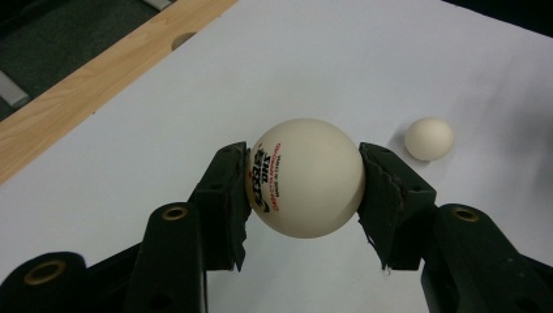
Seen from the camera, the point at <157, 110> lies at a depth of 0.301 m.
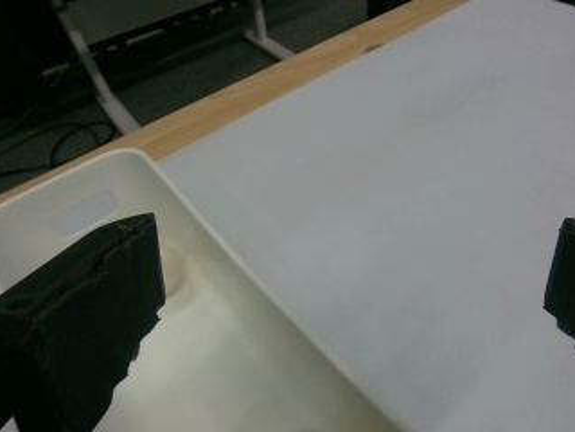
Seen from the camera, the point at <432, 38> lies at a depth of 0.505 m.
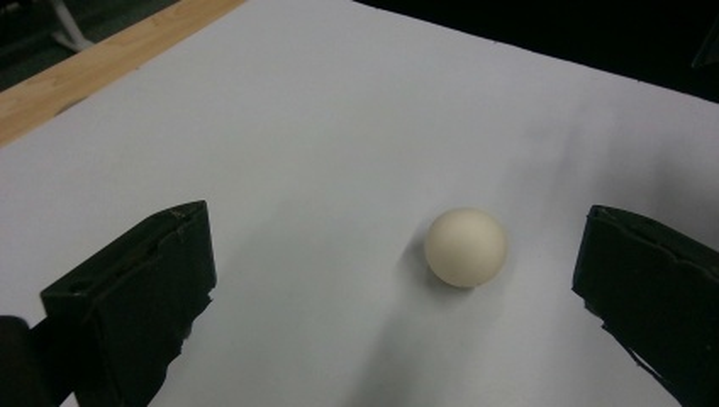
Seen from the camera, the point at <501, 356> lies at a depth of 0.173 m.
